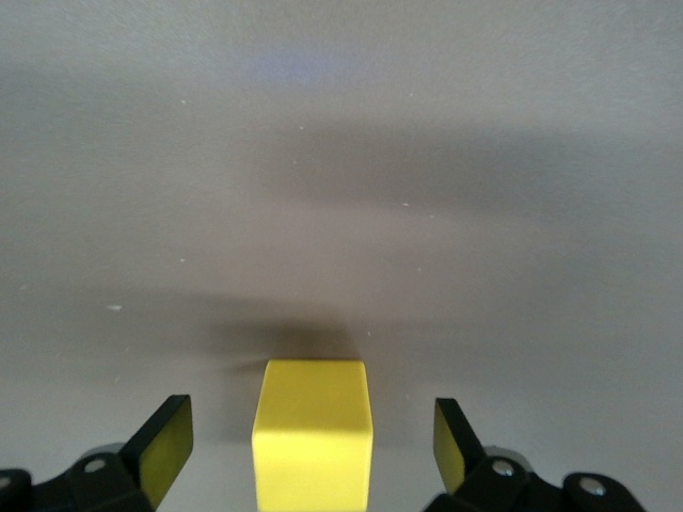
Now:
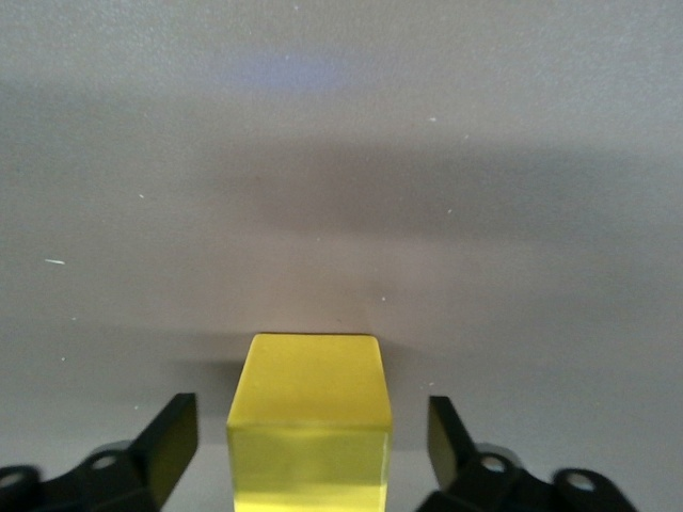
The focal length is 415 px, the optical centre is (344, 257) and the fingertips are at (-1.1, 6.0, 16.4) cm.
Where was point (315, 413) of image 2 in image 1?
[316, 428]
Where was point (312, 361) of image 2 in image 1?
[313, 383]
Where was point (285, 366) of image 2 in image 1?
[292, 388]
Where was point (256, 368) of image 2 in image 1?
[270, 390]
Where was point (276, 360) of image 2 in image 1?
[285, 382]
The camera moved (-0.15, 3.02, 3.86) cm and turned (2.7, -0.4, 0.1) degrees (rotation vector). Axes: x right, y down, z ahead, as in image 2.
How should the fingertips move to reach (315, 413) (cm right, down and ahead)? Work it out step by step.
Match in image 1: (316, 428)
Lens distortion: small
Corrected for the turn = (316, 428) rotated by (-2.7, 0.4, -0.1) degrees = (319, 451)
Shift in y = 451 - 413 = 38 px
Pixels from centre = 451 - 257 = 194 px
Depth = (focal length * move down - pixels from centre * move ahead) / shift = (415 * 3.02 - 194 * 3.86) / 38 = (1253.3 - 748.84) / 38 = 504.46 / 38 = 13.3 cm
Right of the camera = (x - centre x) * depth / focal length = (315 - 344) * 13.3 / 415 = -0.9 cm
Down from the camera = (y - centre y) * depth / focal length = (413 - 257) * 13.3 / 415 = 5.0 cm
From the fingertips = (right, down, depth) - fingertips = (-0.9, 5.0, 13.3) - (-1.1, 6.0, 16.4) = (0.2, -1.0, -3.1) cm
Between the fingers? maybe
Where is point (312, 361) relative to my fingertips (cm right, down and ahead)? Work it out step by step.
Match in image 1: (313, 383)
Lens distortion: small
Corrected for the turn = (313, 383) rotated by (-2.7, 0.4, -0.1) degrees = (316, 405)
Shift in y = 405 - 361 = 44 px
Pixels from centre = 405 - 257 = 148 px
Depth = (focal length * move down - pixels from centre * move ahead) / shift = (415 * 3.02 - 148 * 3.86) / 44 = (1253.3 - 571.28) / 44 = 682.02 / 44 = 15.5 cm
Right of the camera = (x - centre x) * depth / focal length = (312 - 344) * 15.5 / 415 = -1.2 cm
Down from the camera = (y - centre y) * depth / focal length = (361 - 257) * 15.5 / 415 = 3.9 cm
From the fingertips = (right, down, depth) - fingertips = (-1.2, 3.9, 15.5) - (-1.1, 6.0, 16.4) = (-0.1, -2.1, -0.9) cm
Between the fingers? no
